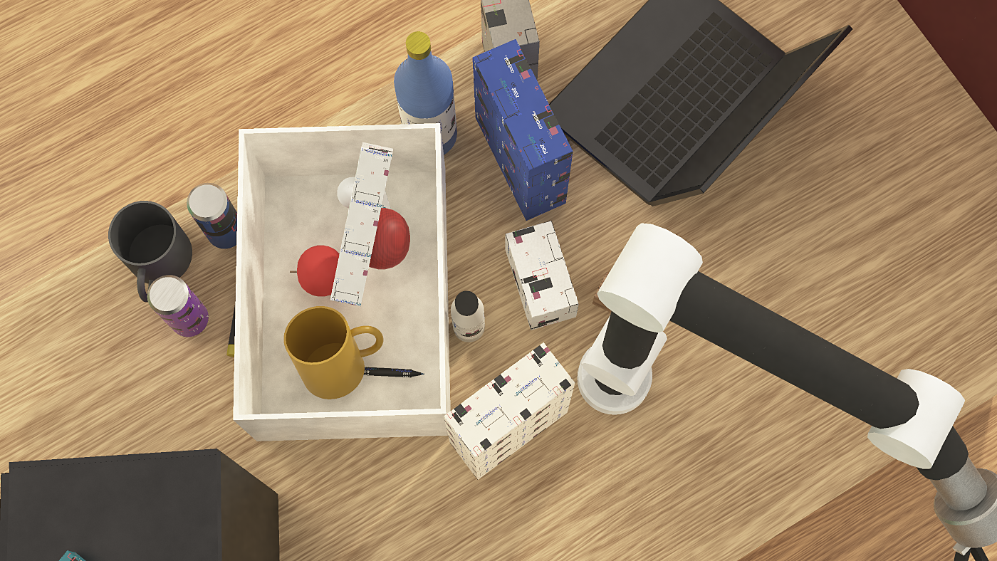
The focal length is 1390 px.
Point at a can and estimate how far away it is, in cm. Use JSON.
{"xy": [177, 305], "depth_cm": 177.4}
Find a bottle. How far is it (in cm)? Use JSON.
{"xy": [426, 89], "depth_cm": 176.3}
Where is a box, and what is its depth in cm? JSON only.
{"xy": [510, 411], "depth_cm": 165.9}
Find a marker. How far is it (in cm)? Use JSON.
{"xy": [391, 372], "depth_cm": 187.2}
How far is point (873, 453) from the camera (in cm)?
185.6
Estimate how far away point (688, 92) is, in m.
1.980
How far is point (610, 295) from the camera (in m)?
1.369
